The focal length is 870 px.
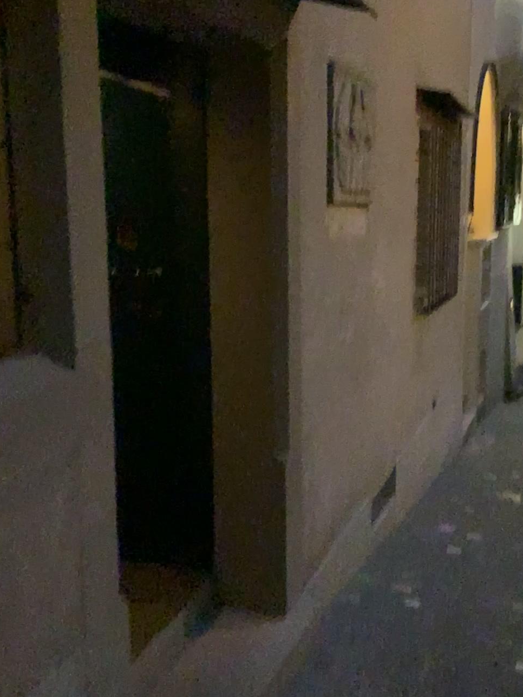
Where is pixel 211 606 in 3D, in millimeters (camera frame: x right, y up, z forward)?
(-192, -989, 3343)

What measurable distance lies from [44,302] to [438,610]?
9.63ft

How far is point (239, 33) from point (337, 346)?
1.65 metres

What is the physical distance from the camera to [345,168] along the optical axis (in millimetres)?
3878

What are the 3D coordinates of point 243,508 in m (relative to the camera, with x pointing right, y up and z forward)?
(-0.07, -0.61, 3.32)

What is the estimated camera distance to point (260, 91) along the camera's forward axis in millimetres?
3070

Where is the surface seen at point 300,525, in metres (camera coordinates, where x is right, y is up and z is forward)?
(0.16, -0.71, 3.48)

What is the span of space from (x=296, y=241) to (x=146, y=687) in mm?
1670

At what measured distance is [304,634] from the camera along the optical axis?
3.41 meters

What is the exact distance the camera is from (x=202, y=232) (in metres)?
3.18

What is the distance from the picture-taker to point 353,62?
154 inches

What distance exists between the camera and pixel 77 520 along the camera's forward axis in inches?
74.5

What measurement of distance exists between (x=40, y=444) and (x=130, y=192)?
66.8 inches

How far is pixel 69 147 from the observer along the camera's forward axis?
175 cm

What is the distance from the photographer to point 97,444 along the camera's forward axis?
1946 millimetres

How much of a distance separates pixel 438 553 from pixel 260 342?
232cm

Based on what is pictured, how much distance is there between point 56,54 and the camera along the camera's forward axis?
5.66 feet

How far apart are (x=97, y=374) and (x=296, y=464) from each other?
162cm
